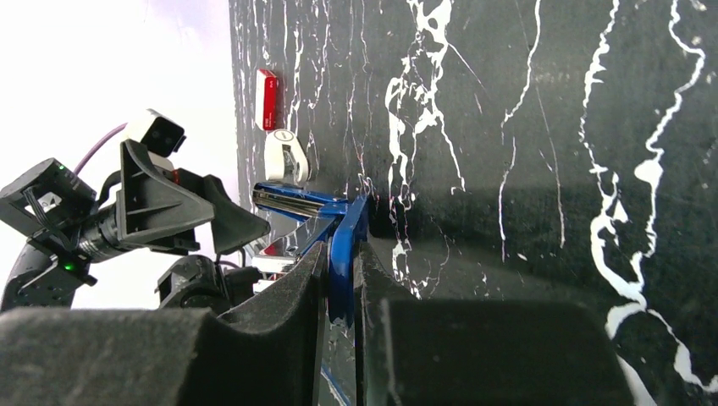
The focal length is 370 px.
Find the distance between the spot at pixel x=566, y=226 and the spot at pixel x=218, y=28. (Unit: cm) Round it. 77
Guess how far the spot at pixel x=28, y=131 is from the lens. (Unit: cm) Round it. 62
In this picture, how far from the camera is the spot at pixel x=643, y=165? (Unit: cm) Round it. 11
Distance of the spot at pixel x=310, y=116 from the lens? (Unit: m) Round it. 0.36
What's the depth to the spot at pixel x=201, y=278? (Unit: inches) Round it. 19
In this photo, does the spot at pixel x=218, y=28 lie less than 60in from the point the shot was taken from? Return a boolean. true
